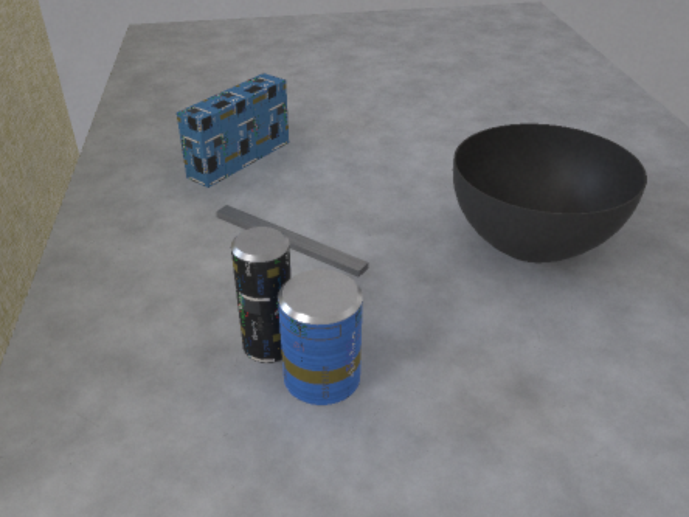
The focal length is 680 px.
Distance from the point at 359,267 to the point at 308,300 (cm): 21.1 cm
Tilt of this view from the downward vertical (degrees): 53°
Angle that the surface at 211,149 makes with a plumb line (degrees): 1°
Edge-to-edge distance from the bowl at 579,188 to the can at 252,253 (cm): 22.7 cm
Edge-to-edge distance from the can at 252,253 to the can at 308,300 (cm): 0.7 cm
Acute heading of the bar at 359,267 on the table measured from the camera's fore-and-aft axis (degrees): 56°
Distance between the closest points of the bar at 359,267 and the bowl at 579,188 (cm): 12.2 cm
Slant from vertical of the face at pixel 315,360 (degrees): 0°
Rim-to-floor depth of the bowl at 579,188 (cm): 10.1 cm
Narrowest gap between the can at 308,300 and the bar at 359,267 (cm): 12.9 cm
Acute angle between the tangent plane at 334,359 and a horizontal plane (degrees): 90°
